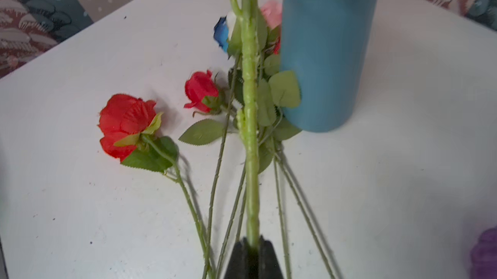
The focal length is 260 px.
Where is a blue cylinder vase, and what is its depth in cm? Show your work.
Location: (325, 48)
Edges: (282, 18), (370, 29)
Size in the image = sqrt((370 - 282)^2 + (29 - 18)^2) = 89 px
Actual size ≈ 7.8 cm
Distance from the camera = focal length * actual size / size in the image = 260 * 7.8 / 89 = 22.8 cm
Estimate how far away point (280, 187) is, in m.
0.317
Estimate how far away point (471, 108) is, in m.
0.341
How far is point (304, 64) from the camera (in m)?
0.250
